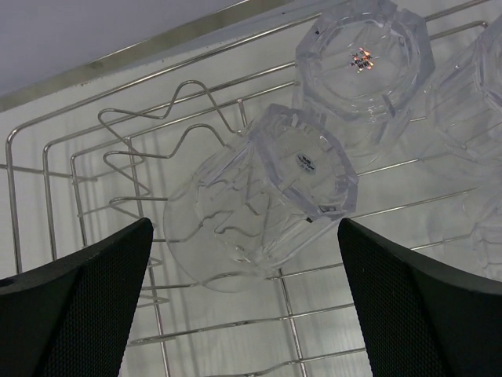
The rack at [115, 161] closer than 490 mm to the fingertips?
Yes
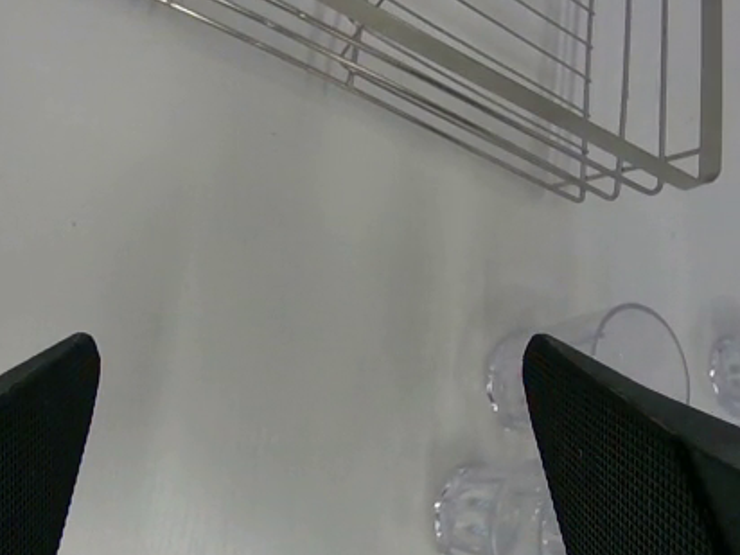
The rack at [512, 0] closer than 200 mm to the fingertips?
No
